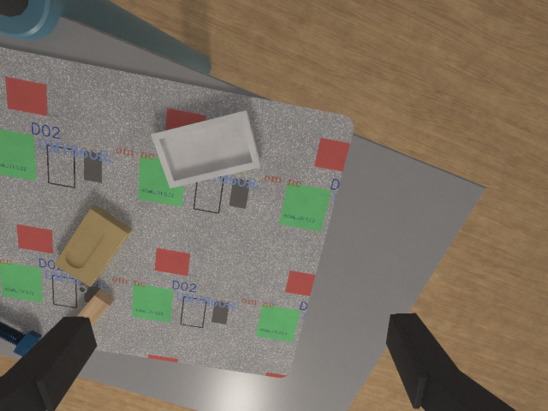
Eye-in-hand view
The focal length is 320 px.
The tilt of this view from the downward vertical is 19 degrees.
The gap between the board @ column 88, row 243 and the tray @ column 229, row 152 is 93 millimetres.
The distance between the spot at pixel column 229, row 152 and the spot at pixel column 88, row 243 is 241 millimetres.
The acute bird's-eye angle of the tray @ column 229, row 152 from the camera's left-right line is 14 degrees.
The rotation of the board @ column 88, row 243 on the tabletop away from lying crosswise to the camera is 51 degrees.
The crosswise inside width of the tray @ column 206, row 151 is 55 millimetres.
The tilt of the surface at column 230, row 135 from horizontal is 0 degrees.
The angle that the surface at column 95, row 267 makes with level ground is 0 degrees.
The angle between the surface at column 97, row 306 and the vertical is 90 degrees.
